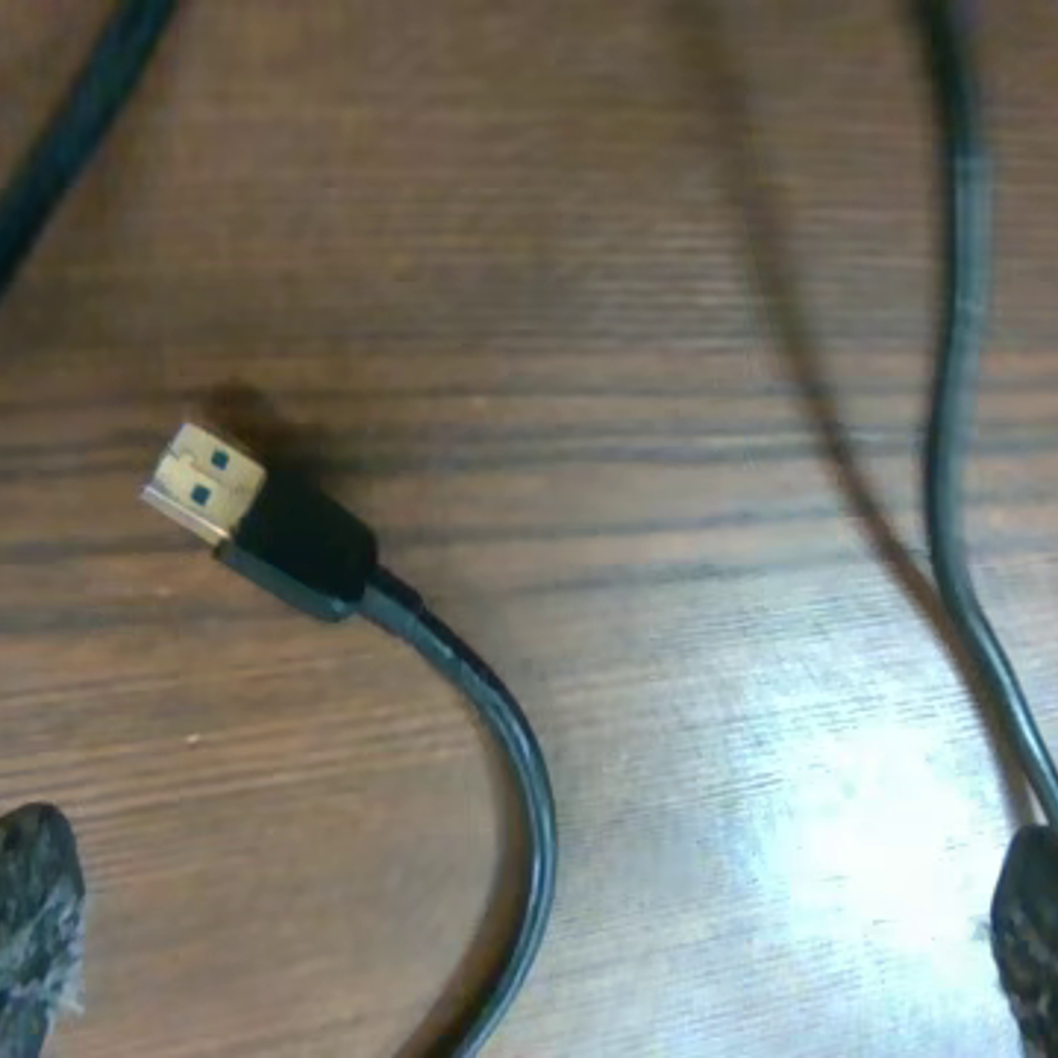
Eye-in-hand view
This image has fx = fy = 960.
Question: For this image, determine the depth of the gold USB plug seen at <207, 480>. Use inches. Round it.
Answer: 5 in

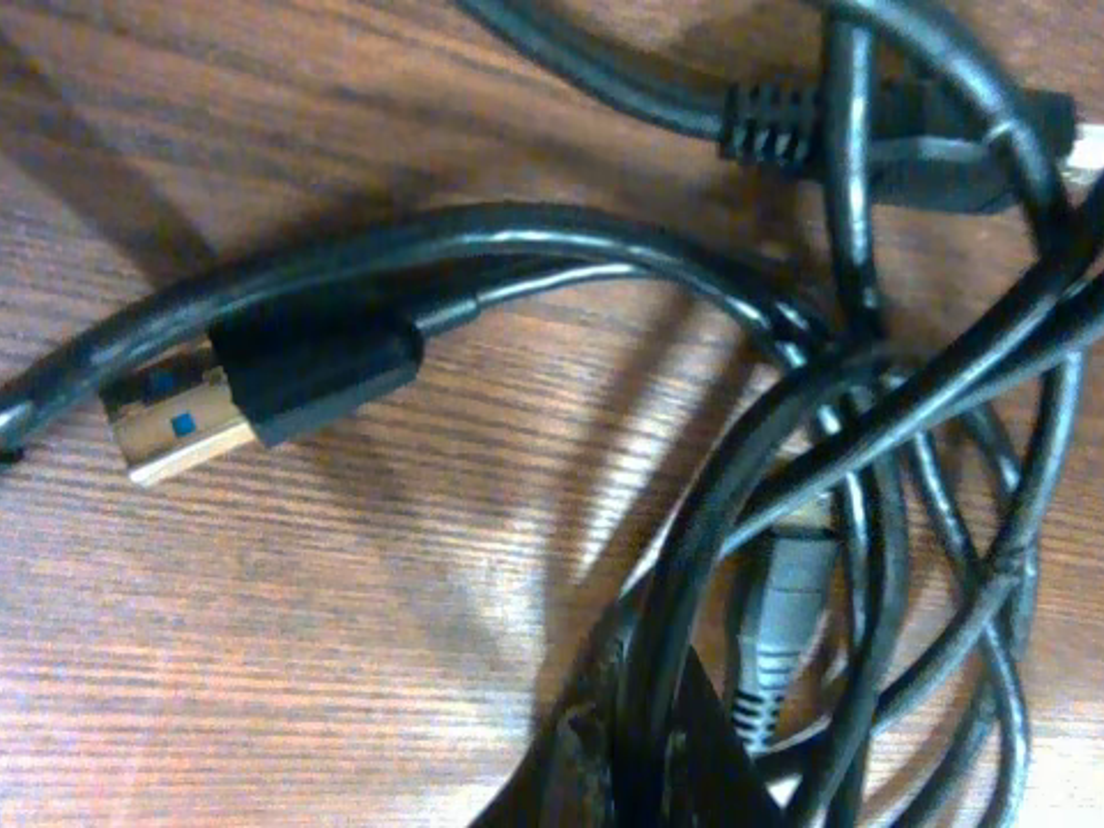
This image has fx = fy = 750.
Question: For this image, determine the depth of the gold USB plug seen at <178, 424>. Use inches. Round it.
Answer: 3 in

